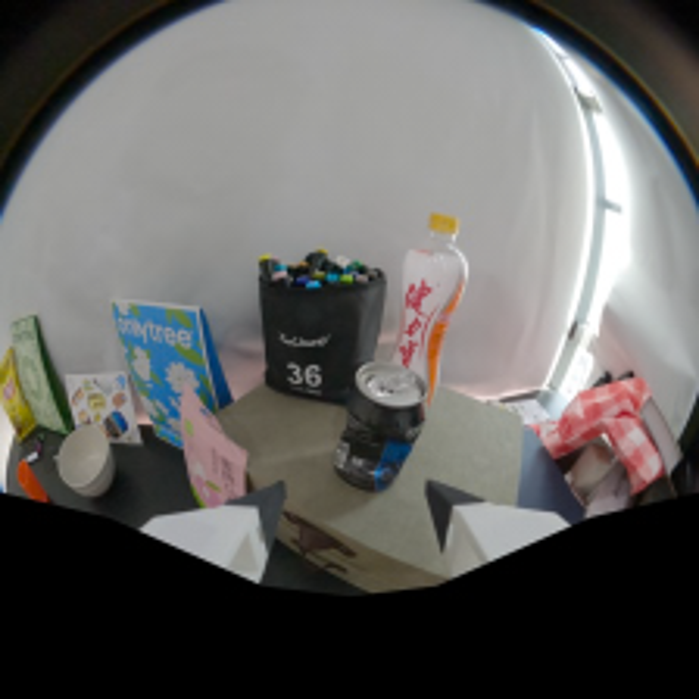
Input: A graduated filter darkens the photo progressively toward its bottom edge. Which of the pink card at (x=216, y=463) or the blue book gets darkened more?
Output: the pink card
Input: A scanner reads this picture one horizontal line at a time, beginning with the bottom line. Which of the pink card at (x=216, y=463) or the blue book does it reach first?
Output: the pink card
